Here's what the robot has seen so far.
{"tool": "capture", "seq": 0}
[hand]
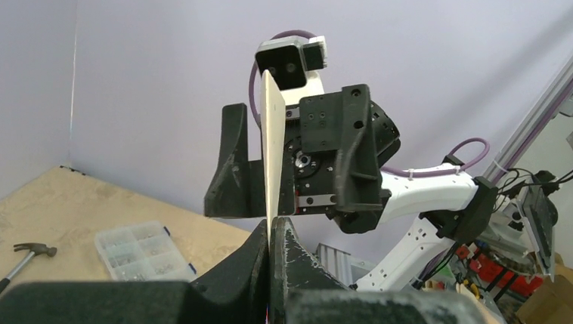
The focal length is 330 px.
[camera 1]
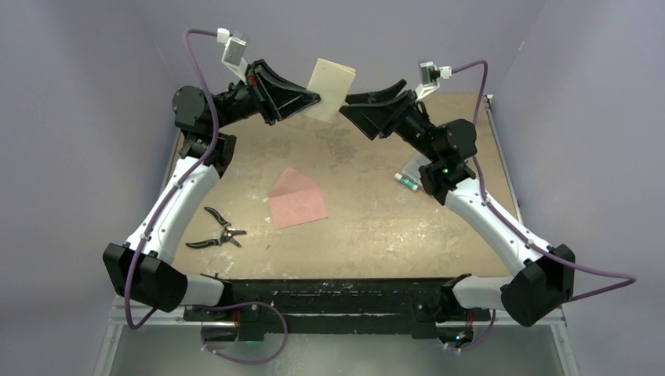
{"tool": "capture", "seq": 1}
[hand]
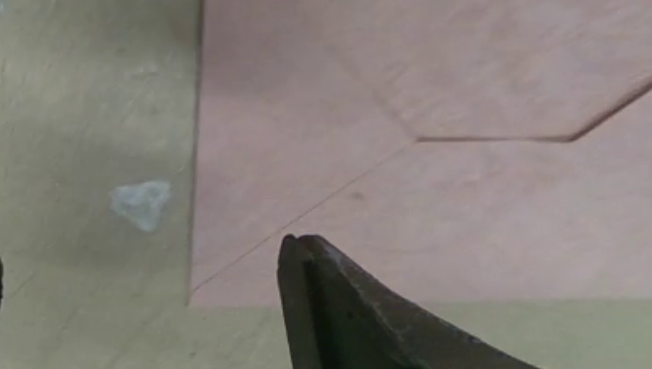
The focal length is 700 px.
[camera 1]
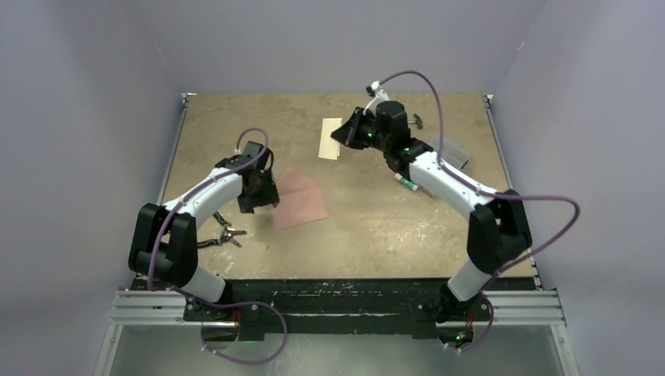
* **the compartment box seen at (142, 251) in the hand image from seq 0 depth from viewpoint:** 663 mm
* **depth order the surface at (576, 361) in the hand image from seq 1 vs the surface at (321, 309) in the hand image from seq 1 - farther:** the surface at (576, 361) in the hand image from seq 1
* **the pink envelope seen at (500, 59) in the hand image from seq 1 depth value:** 195 mm
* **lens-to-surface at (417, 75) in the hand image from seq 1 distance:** 191 mm
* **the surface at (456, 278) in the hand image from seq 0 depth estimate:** 986 mm
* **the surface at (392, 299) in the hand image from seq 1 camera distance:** 113 mm
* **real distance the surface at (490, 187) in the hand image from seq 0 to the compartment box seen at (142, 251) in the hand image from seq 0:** 644 mm
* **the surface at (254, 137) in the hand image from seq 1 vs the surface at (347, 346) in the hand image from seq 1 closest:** the surface at (347, 346) in the hand image from seq 1
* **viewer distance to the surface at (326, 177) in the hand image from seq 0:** 287 mm
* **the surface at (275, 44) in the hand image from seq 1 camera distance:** 176 mm
